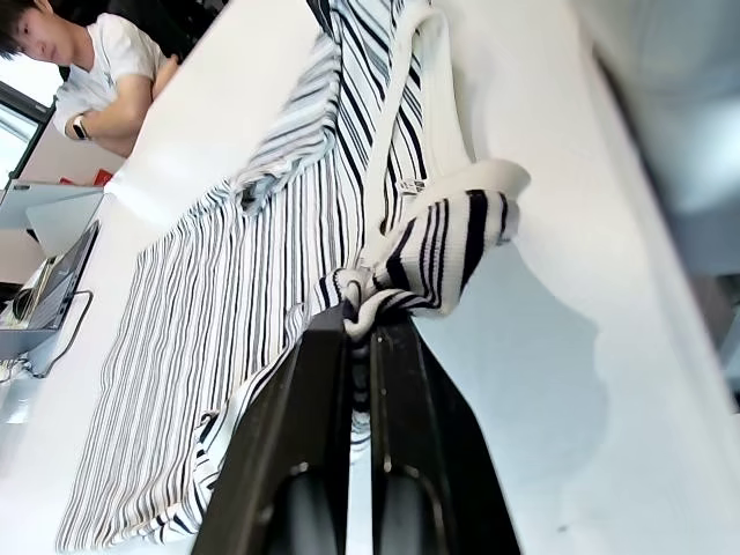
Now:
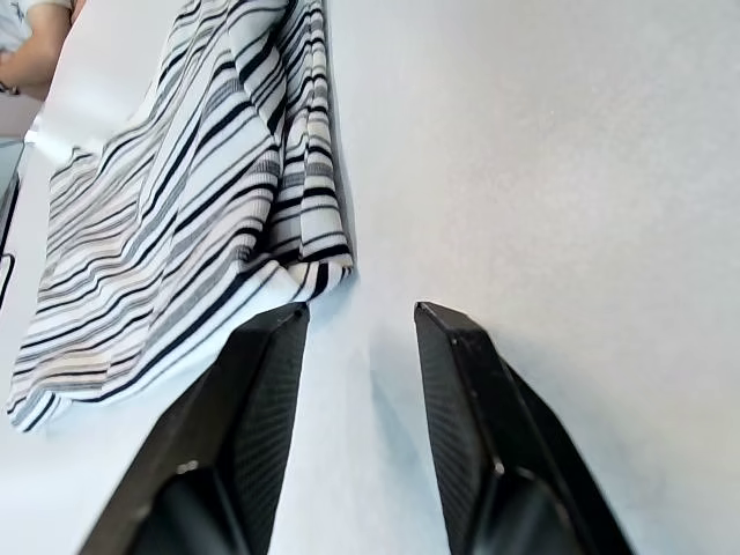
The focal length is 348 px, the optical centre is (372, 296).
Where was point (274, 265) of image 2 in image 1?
moved
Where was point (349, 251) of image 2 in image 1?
moved
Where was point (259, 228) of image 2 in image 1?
moved
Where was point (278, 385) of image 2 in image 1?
on the gripper
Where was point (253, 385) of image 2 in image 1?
on the gripper
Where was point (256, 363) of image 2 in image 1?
on the gripper
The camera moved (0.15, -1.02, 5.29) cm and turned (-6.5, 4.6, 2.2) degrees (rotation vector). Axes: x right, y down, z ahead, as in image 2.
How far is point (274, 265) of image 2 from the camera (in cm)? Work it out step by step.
In image 1: it moved, so can't triangulate
Depth by eye ≈ 13.7 cm
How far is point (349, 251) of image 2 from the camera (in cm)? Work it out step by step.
In image 1: it moved, so can't triangulate
Depth by eye ≈ 13.9 cm
